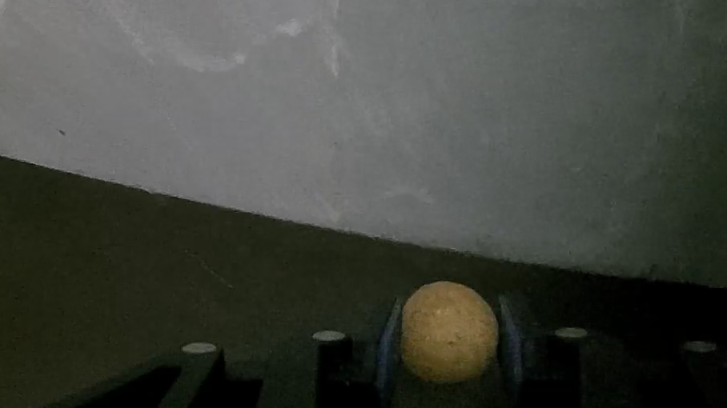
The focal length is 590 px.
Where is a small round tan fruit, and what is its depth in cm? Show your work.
Location: (449, 324)
Opposite edges: (449, 282), (449, 382)
Size in the image = 382 - 282 = 100 px
Actual size ≈ 2.5 cm
Distance from the camera = focal length · actual size / size in the image = 590 · 2.5 / 100 = 14.8 cm
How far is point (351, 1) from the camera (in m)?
0.217
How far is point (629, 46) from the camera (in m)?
0.212
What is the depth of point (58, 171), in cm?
29.6
